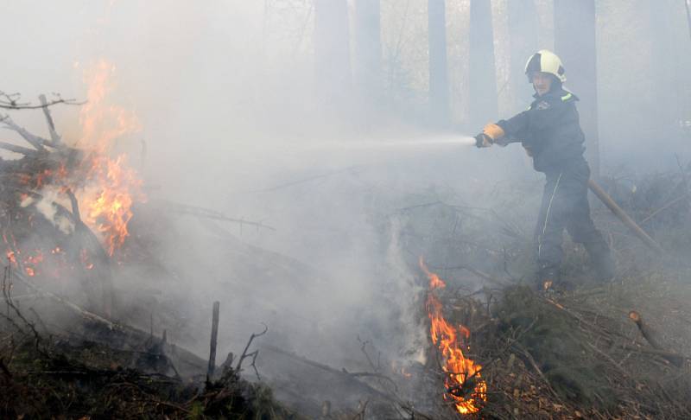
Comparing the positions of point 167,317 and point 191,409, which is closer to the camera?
point 191,409

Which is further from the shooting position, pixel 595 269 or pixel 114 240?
pixel 595 269

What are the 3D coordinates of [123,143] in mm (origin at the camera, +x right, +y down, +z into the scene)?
(-2590, -783, 5789)

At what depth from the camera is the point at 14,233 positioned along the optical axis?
415 cm

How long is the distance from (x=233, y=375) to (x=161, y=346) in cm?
67

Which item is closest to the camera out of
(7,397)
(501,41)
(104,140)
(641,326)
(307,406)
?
(7,397)

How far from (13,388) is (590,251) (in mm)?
5770

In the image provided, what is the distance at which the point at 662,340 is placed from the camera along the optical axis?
4750 mm

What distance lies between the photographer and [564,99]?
234 inches

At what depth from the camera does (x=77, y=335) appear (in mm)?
3564

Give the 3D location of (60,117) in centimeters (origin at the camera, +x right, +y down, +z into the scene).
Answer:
(-385, -126, 670)

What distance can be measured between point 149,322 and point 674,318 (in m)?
5.18

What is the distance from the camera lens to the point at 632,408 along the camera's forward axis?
3666mm

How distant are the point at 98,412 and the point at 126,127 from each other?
11.3 feet

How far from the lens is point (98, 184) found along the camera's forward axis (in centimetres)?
450

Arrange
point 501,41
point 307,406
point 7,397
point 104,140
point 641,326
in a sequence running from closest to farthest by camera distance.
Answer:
1. point 7,397
2. point 307,406
3. point 641,326
4. point 104,140
5. point 501,41

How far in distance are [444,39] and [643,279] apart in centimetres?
1355

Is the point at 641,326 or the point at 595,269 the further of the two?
the point at 595,269

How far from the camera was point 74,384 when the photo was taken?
10.1 ft

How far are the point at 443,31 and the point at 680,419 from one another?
16108 mm

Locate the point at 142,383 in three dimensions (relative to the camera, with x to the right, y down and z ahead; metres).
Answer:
(-1.27, 1.08, 3.09)

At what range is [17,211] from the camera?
4184 mm

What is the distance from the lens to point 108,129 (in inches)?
208
